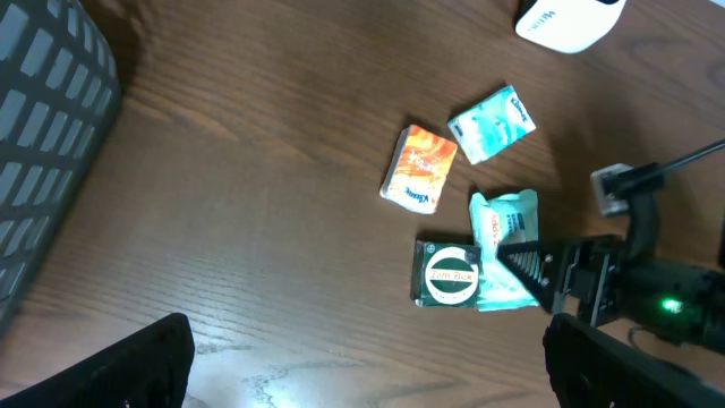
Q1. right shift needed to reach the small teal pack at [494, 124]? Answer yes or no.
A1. yes

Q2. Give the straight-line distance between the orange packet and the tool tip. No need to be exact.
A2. The gap from the gripper tips to the orange packet is around 27 cm.

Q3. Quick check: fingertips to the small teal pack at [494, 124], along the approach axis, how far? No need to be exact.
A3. The axial distance from the jaws to the small teal pack at [494, 124] is 30 cm.

